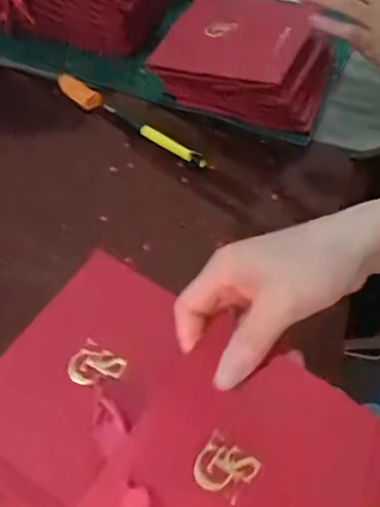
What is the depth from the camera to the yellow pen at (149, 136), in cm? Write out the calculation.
Edges: (102, 107), (207, 166)
Actual size across the view ≈ 11.7 cm
Size in pixels = √((207 - 102)² + (166 - 107)²) = 120 px
Focal length ≈ 560 px
Depth = focal length · actual size / size in pixels = 560 · 11.7 / 120 = 54.6 cm
